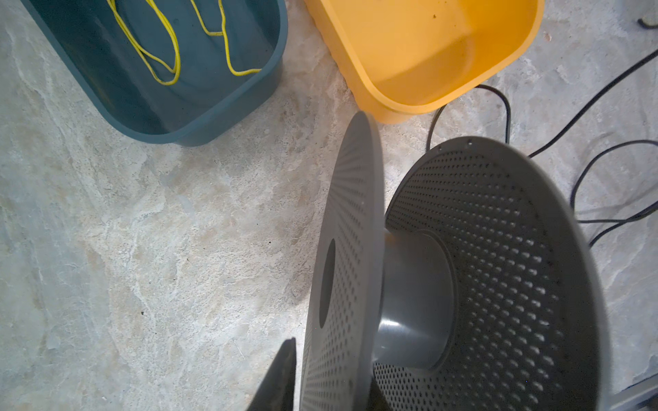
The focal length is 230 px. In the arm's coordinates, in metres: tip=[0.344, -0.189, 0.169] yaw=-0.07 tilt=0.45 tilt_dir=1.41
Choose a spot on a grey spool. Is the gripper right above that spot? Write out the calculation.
Grey spool: pixel (483, 223)
Where the gripper would land: (309, 264)
Gap right in the image ~ 0.060 m
Gap up in the image ~ 0.049 m
Image right, in the arm's axes = (cos(yaw), sin(yaw)) = (cos(-0.07), sin(-0.07)) = (0.998, -0.070)
Image up, in the arm's axes = (-sin(yaw), cos(yaw)) = (0.070, 0.998)
Move = gap right * image right + gap up * image up = 0.060 * (0.998, -0.070) + 0.049 * (0.070, 0.998) = (0.063, 0.045) m
New position = tip + move = (0.344, -0.189) + (0.063, 0.045) = (0.407, -0.144) m
Distance to move = sqrt(0.063**2 + 0.045**2) = 0.077 m
Lined up (within 0.02 m)? 0.077 >= 0.02, so no
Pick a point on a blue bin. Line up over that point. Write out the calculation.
Blue bin: pixel (183, 113)
Where the gripper would land: (309, 264)
Gap right in the image ~ -0.127 m
Gap up in the image ~ 0.150 m
Image right, in the arm's axes = (cos(yaw), sin(yaw)) = (cos(-0.07), sin(-0.07)) = (0.998, -0.070)
Image up, in the arm's axes = (-sin(yaw), cos(yaw)) = (0.070, 0.998)
Move = gap right * image right + gap up * image up = -0.127 * (0.998, -0.070) + 0.150 * (0.070, 0.998) = (-0.116, 0.159) m
New position = tip + move = (0.344, -0.189) + (-0.116, 0.159) = (0.228, -0.030) m
Distance to move = sqrt((-0.116)**2 + 0.159**2) = 0.197 m
Lined up already (within 0.02 m)? 0.197 >= 0.02, so no
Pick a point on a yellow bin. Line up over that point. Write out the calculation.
Yellow bin: pixel (414, 52)
Where the gripper would land: (309, 264)
Gap right in the image ~ 0.113 m
Gap up in the image ~ 0.212 m
Image right, in the arm's axes = (cos(yaw), sin(yaw)) = (cos(-0.07), sin(-0.07)) = (0.998, -0.070)
Image up, in the arm's axes = (-sin(yaw), cos(yaw)) = (0.070, 0.998)
Move = gap right * image right + gap up * image up = 0.113 * (0.998, -0.070) + 0.212 * (0.070, 0.998) = (0.128, 0.204) m
New position = tip + move = (0.344, -0.189) + (0.128, 0.204) = (0.472, 0.015) m
Distance to move = sqrt(0.128**2 + 0.204**2) = 0.241 m
Lined up already (within 0.02 m)? 0.241 >= 0.02, so no
